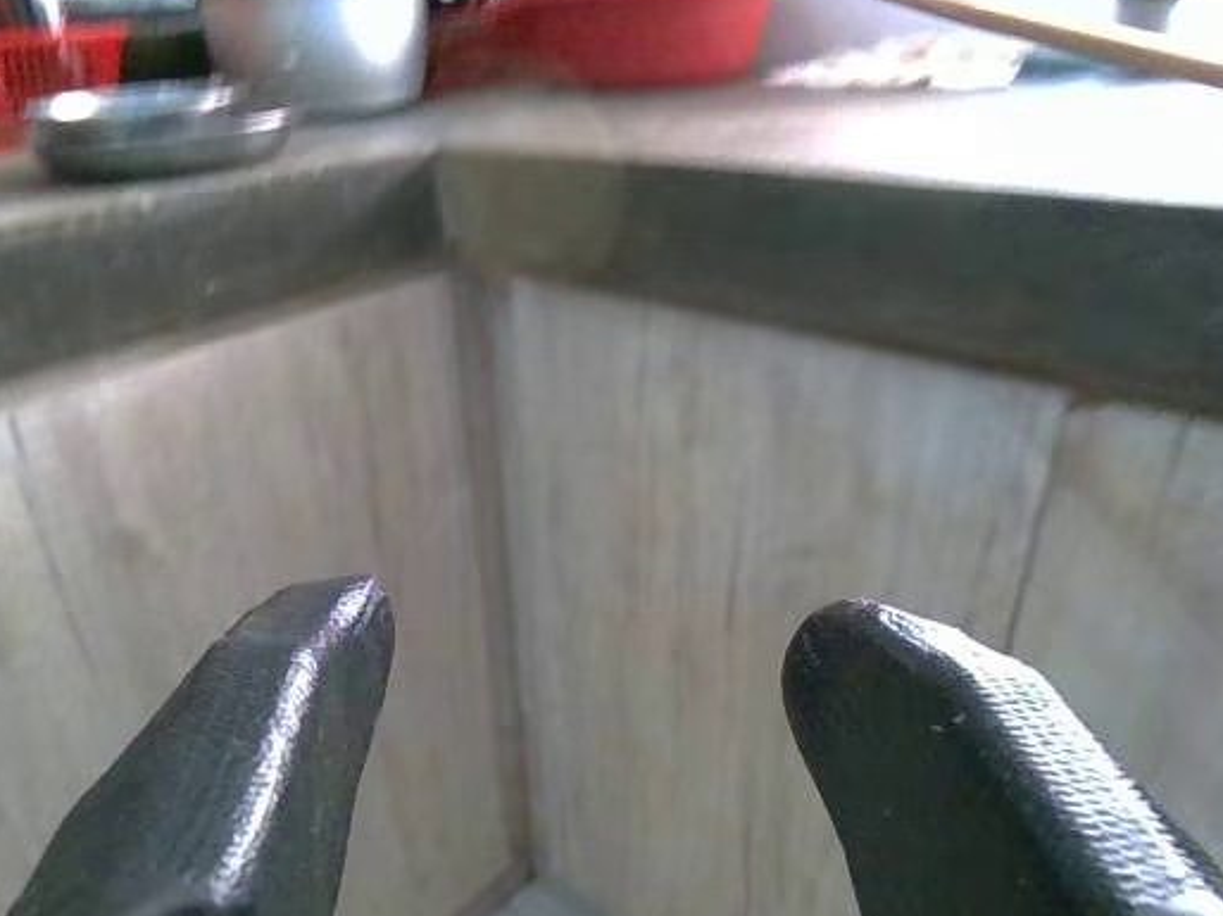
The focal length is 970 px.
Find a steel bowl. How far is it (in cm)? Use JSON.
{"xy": [324, 41], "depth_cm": 86.1}
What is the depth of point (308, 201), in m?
0.65
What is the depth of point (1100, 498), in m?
0.49
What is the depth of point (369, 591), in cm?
10.2
